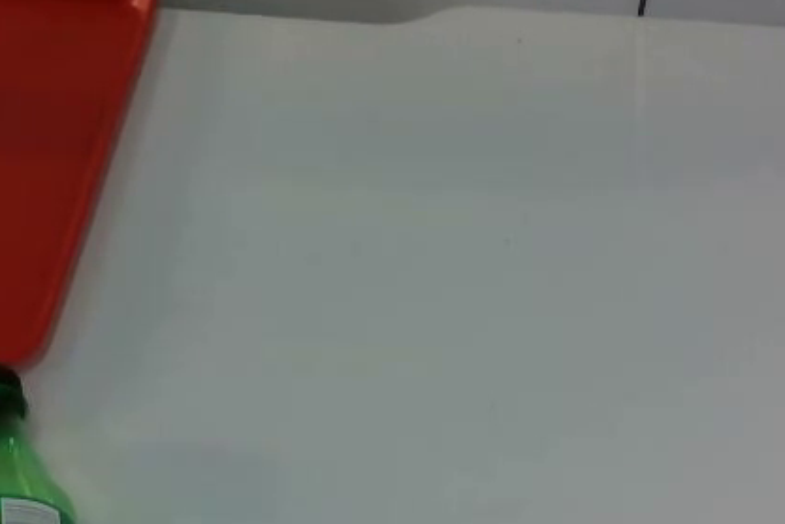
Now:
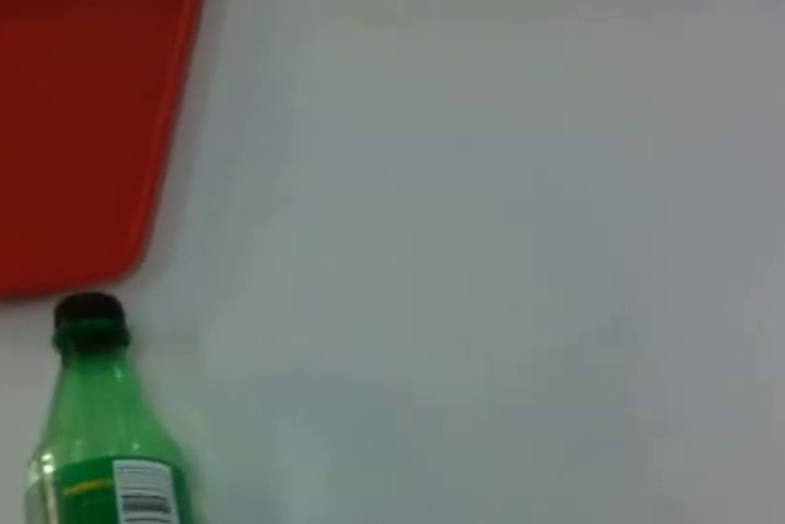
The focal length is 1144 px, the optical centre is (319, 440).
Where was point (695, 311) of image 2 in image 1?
[563, 400]
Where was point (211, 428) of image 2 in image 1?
[103, 499]
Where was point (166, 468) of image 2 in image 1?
[55, 511]
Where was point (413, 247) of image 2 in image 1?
[303, 346]
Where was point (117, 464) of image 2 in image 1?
[5, 502]
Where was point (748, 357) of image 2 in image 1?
[612, 438]
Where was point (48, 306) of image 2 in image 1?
out of view
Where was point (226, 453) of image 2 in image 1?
[117, 521]
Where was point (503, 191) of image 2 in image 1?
[386, 301]
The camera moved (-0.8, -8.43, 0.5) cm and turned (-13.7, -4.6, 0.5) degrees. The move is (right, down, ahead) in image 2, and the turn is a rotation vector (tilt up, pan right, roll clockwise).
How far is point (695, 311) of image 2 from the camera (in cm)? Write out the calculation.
Same point in image 1: (563, 400)
Lens distortion: small
Corrected for the turn = (563, 400) rotated by (13.7, 4.6, -0.5) degrees = (671, 112)
Parallax in y = 112 − 311 = -199 px
Pixels from centre = 112 − 440 = -328 px
Depth = (focal length × move down − pixels from centre × move ahead) ÷ parallax = (1144 × (-8.43) − (-328) × 0.5) ÷ (-199) = (-9643.92 − (-164)) ÷ (-199) = -9479.92 ÷ (-199) = 47.6 cm
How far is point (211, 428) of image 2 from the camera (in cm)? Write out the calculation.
Same point in image 1: (103, 499)
Lens distortion: small
Corrected for the turn = (103, 499) rotated by (13.7, 4.6, -0.5) degrees = (194, 225)
Parallax in y = 225 − 428 = -203 px
Pixels from centre = 225 − 440 = -215 px
Depth = (focal length × move down − pixels from centre × move ahead) ÷ parallax = (1144 × (-8.43) − (-215) × 0.5) ÷ (-203) = (-9643.92 − (-107.5)) ÷ (-203) = -9536.42 ÷ (-203) = 47.0 cm
